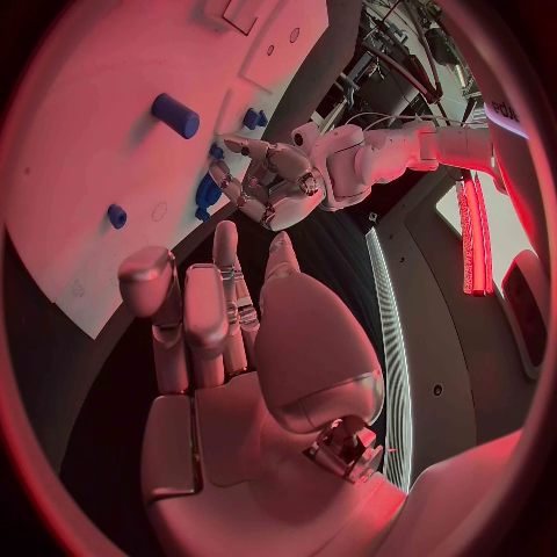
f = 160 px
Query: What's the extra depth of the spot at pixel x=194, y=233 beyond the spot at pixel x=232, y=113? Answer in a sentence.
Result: That's about 0.17 metres.
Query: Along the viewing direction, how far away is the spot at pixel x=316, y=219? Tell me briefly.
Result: Roughly 1.61 metres.
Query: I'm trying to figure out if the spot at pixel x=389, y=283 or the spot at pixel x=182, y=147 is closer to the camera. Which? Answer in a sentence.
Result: It's the spot at pixel x=182, y=147.
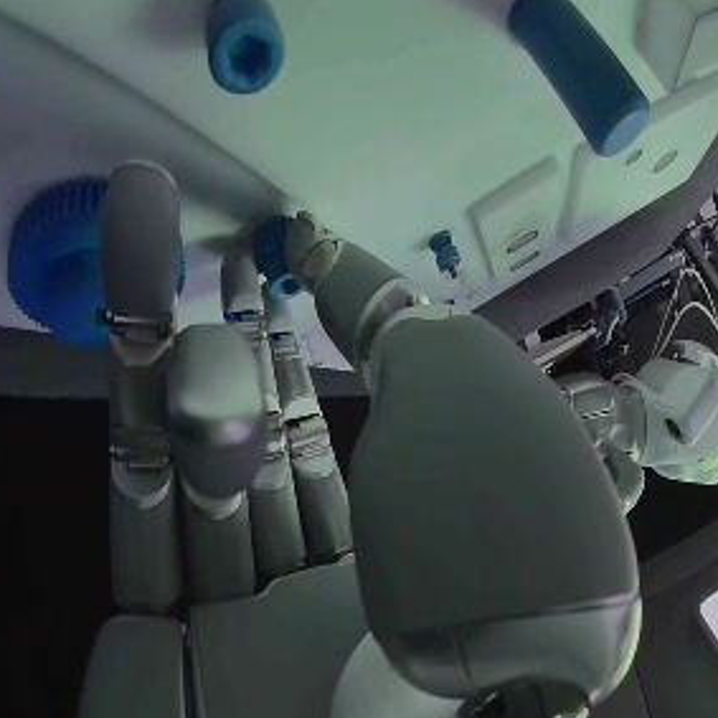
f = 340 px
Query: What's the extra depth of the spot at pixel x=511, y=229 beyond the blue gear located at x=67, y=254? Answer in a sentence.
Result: That's about 0.11 metres.
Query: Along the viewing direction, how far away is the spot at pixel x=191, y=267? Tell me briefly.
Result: Roughly 0.13 metres.
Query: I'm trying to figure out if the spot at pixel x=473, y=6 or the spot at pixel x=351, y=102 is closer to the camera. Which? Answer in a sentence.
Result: It's the spot at pixel x=473, y=6.
